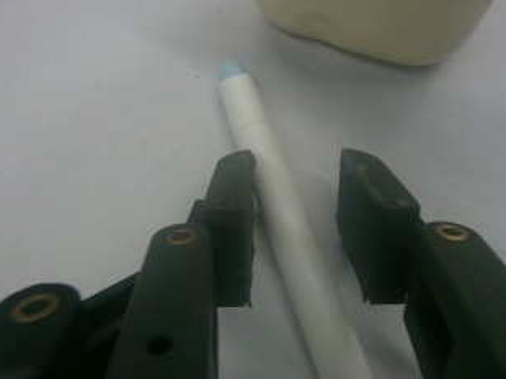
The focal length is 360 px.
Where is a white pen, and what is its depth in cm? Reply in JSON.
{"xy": [276, 190], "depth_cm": 9.3}
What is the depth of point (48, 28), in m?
0.148
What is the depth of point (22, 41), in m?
0.145
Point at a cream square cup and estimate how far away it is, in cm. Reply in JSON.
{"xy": [381, 18], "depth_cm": 11.1}
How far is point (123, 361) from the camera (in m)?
0.046
